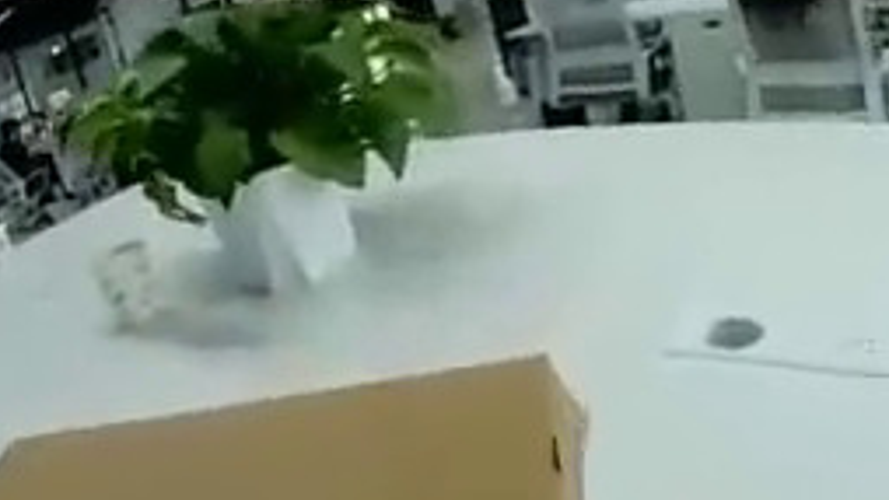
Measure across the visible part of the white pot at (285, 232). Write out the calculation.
True span ≈ 13.8 cm
Edges: (229, 259), (348, 200)
Span in pixels = √((348 - 229)² + (259 - 200)²) = 133 px
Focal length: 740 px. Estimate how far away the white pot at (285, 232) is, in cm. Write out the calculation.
Depth = focal length × true span / span in pixels = 740 × 13.8 / 133 = 76.8 cm
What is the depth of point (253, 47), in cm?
62.5
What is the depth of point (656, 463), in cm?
36.6
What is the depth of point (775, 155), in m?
0.76
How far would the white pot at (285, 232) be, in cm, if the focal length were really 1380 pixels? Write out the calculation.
Depth = focal length × true span / span in pixels = 1380 × 13.8 / 133 = 143.2 cm
